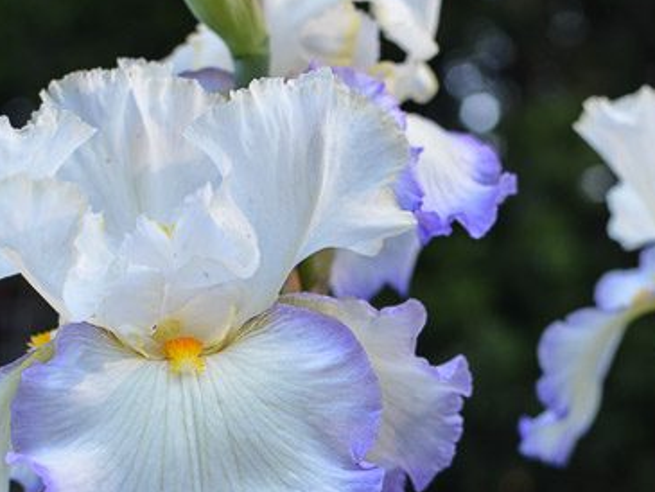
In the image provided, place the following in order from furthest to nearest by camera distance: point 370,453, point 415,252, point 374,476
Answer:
1. point 415,252
2. point 370,453
3. point 374,476

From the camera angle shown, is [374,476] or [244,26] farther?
[244,26]

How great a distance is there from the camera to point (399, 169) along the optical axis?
46 cm

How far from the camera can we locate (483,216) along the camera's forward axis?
0.51 m

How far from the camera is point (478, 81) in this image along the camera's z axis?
6.23 metres

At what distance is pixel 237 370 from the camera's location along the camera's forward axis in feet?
1.46

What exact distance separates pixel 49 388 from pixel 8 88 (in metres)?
5.27

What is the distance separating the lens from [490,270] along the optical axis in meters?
5.23

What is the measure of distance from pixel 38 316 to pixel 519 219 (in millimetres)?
1916

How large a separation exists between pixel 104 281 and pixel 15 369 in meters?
0.04

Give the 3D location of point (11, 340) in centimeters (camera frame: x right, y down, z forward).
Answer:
(-91, 27, 410)

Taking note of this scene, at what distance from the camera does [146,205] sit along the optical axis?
0.49 metres

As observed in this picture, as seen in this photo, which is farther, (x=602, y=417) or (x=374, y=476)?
(x=602, y=417)

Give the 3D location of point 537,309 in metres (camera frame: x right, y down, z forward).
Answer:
(0.80, 0.24, 5.24)

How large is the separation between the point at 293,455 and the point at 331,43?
23 cm

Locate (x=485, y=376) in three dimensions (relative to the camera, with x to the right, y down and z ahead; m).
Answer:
(0.55, 0.45, 4.81)

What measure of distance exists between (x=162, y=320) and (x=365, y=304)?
0.07 meters

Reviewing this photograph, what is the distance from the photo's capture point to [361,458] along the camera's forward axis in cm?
42

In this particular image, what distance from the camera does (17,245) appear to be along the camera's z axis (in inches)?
18.2

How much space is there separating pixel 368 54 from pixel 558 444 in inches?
8.5

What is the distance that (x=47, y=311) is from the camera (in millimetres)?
5040

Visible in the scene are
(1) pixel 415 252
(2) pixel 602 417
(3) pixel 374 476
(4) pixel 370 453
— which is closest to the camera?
(3) pixel 374 476

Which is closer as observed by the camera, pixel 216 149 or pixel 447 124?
pixel 216 149
